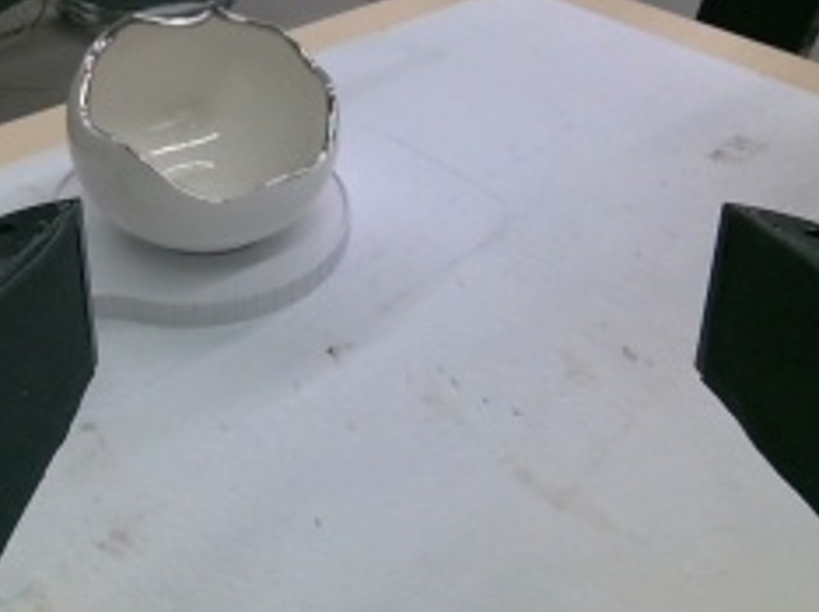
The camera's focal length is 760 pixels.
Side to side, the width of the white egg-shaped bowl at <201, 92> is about 0.127 m.
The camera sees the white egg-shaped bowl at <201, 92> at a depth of 0.421 m.
